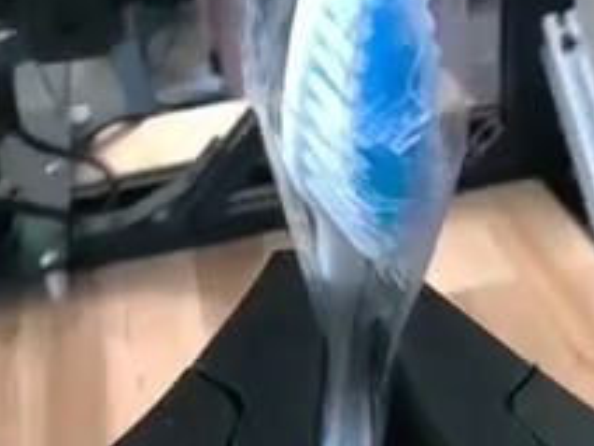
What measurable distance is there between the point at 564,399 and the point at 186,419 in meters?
0.03

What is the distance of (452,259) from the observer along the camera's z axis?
1.765ft

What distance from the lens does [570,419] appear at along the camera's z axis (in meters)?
0.07

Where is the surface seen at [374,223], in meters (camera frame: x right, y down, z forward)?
(0.007, 0.000, 0.088)

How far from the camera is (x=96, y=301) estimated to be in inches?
21.22

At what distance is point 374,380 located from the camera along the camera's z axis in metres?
0.08

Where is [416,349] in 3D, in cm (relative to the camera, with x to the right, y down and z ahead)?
(1.0, 1.1, 8.2)

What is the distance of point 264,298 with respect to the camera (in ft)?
0.31

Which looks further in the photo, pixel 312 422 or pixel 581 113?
pixel 581 113

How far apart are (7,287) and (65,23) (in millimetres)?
403

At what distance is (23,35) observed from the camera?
0.598 feet

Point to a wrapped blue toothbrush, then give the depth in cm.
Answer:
[360, 175], 8.7 cm

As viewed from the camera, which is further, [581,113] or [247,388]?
[581,113]

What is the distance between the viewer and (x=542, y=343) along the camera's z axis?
474 millimetres

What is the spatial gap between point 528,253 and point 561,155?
0.08 m

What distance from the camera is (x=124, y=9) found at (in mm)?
187
